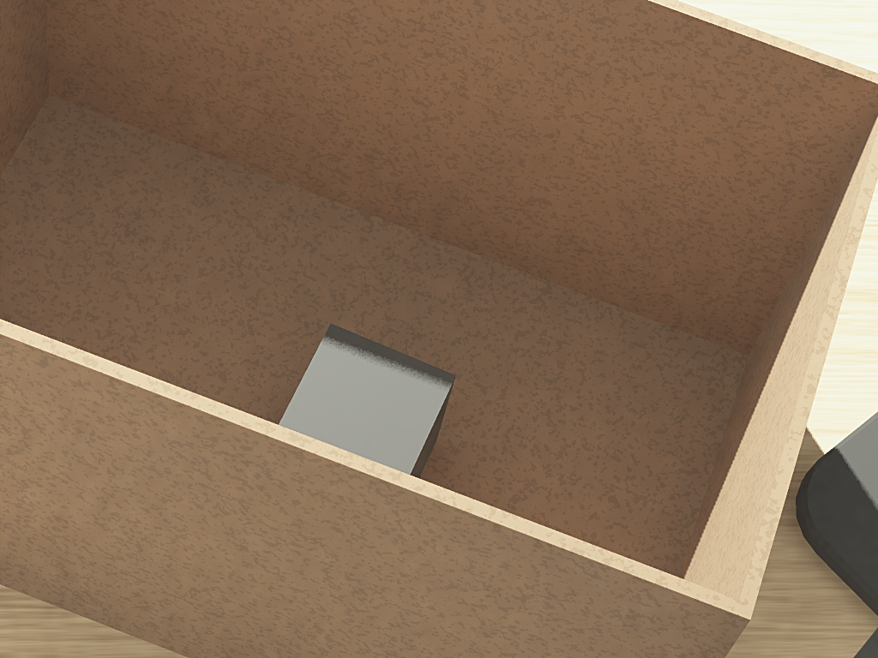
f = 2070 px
Which would the camera see as farther away: pixel <233, 38> or pixel <748, 485>?
Answer: It would be pixel <233, 38>.
What distance separates pixel <581, 400> from the camera?
Answer: Its depth is about 77.6 centimeters.
Is the distance from the camera to pixel <410, 275> smaller than the distance from the camera to pixel <819, 89>?
Answer: no
I want to know how far pixel <715, 331> is from the camera.
Answer: Approximately 79.2 centimeters.
How far off is pixel <715, 331> from pixel <410, 275>?
Answer: Roughly 11.9 centimeters in a straight line.
How far from the camera would you say pixel <112, 201> is?
Answer: 79.3 centimeters from the camera.
